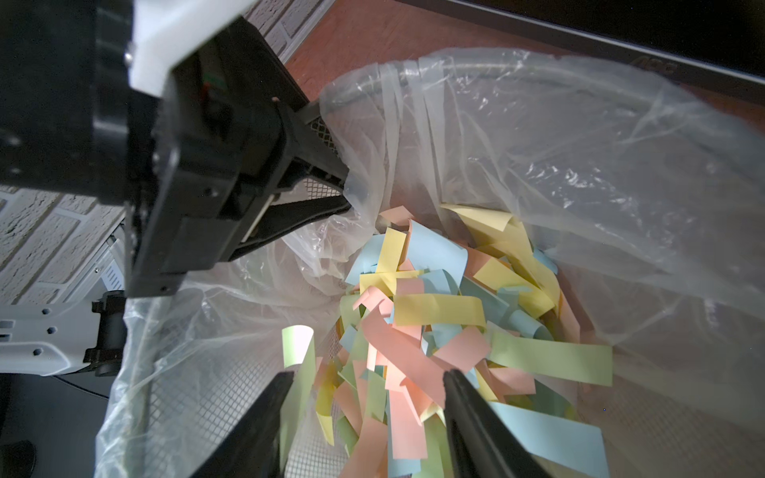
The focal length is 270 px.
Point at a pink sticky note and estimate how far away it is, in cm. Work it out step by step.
Position in the image: (407, 430)
Opposite edges: (390, 426), (422, 423)
Size in the image = sqrt((422 - 390)^2 + (426 - 423)^2) = 32 px
Physical size: about 1.8 cm
Distance = focal length * physical size / size in the image = 270 * 1.8 / 32 = 15.2 cm
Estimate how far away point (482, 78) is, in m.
0.103
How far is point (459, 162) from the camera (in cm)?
14.4
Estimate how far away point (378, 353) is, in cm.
17.2
